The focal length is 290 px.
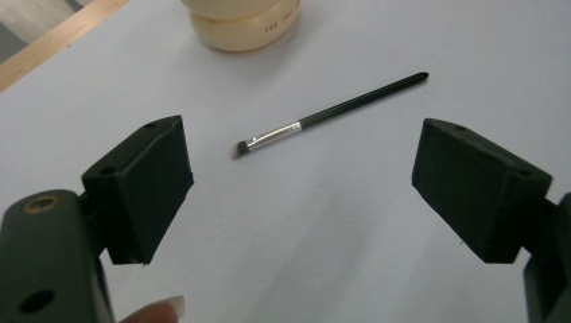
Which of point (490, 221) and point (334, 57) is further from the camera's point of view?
point (334, 57)

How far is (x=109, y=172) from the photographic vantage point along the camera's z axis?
7.0cm

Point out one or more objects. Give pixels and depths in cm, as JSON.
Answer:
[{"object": "cream pot", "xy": [240, 23], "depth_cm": 23.4}, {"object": "white table", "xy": [337, 222], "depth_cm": 17.6}]

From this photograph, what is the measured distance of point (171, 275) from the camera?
177mm

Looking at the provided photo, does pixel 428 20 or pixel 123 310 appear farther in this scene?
pixel 428 20

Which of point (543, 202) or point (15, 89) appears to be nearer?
point (543, 202)

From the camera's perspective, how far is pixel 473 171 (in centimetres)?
7.8

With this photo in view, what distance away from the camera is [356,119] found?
0.21m

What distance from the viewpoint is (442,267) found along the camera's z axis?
0.15 m

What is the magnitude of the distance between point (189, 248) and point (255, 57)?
0.17 m

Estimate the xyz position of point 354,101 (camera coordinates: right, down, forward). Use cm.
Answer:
(5.0, -4.4, 21.1)

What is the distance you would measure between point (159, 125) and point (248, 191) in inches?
4.32

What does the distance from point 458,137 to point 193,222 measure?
162 mm

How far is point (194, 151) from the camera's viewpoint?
220 millimetres

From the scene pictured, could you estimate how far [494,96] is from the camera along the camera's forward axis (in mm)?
200

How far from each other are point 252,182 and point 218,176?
26mm

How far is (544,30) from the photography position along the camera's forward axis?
0.22 m

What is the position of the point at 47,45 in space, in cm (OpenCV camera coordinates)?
(-28.9, -14.2, 35.3)
